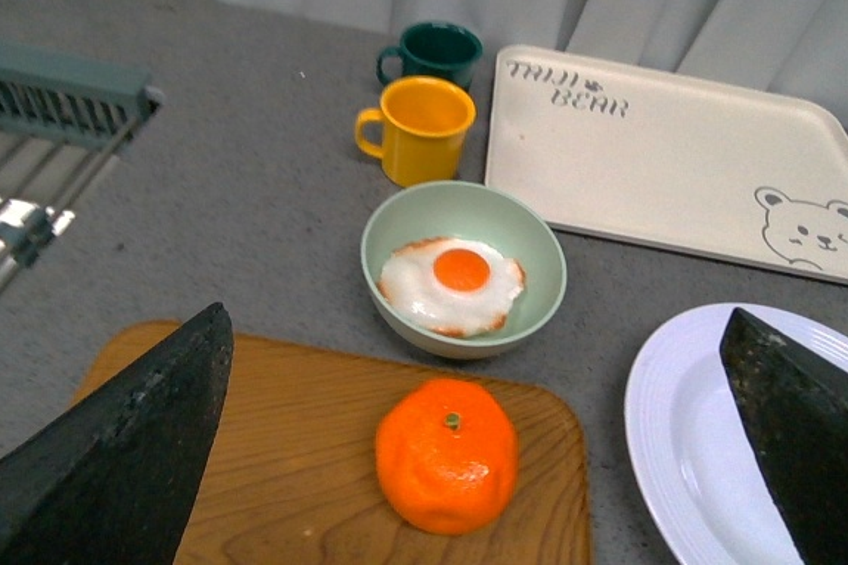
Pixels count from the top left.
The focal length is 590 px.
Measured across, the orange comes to 7.1 cm.
